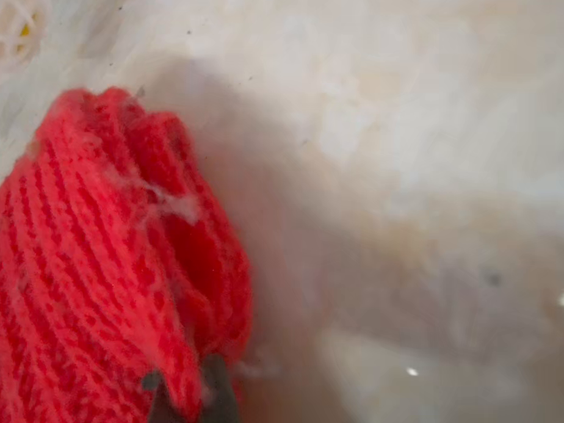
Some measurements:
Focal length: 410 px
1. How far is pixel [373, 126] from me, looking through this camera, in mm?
114 mm.
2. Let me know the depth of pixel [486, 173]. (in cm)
10.2 cm.
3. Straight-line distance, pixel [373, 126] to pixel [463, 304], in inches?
1.7 in.
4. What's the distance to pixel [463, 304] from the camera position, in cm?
10.1 cm.
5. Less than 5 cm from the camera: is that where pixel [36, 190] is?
Nope.
